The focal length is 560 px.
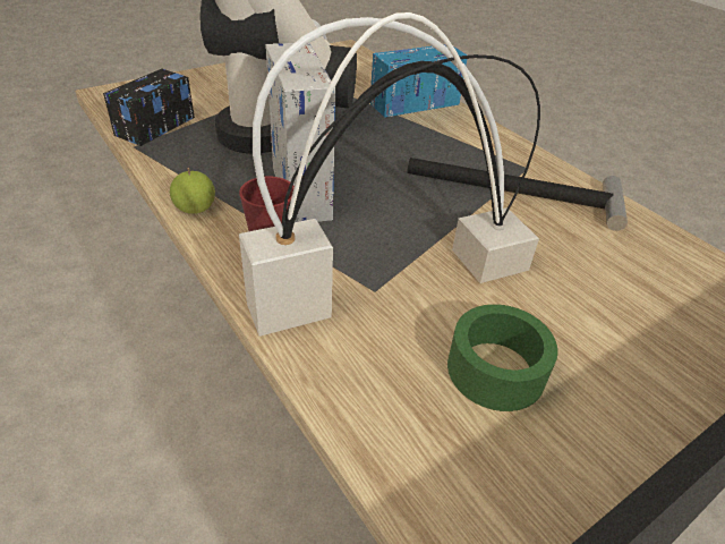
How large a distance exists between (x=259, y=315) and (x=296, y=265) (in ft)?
0.233

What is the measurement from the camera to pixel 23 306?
1.643 m

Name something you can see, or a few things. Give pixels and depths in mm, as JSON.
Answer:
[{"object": "box", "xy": [150, 105], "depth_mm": 898}]

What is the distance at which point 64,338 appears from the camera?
1.561 metres

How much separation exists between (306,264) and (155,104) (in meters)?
0.503

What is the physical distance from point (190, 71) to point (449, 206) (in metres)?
0.651

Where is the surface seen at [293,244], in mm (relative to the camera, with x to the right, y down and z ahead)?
(-70, -28, 574)

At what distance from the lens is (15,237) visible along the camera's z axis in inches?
73.87

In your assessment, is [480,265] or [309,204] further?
[309,204]

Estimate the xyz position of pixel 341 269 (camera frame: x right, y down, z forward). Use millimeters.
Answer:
(-26, -4, 710)

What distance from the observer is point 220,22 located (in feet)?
2.611

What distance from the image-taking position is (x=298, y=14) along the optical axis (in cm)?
81.6

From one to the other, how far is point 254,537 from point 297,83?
0.945 metres

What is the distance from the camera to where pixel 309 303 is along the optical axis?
0.615m

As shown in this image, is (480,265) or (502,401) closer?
(502,401)

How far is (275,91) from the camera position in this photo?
722 millimetres

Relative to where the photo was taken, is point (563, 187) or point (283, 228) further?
point (563, 187)

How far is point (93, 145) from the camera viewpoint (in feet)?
7.709
